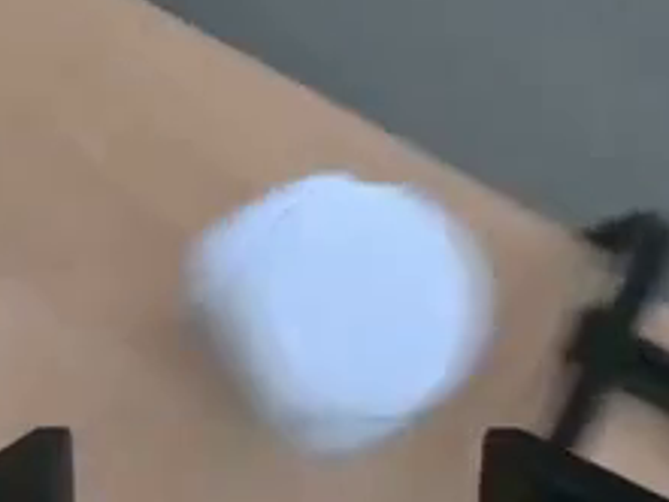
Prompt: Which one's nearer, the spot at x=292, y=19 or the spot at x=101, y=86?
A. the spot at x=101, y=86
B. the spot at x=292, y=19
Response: A

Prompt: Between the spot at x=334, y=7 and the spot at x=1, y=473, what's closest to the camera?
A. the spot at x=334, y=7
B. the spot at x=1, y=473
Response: B

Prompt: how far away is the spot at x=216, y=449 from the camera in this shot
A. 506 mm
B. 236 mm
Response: B

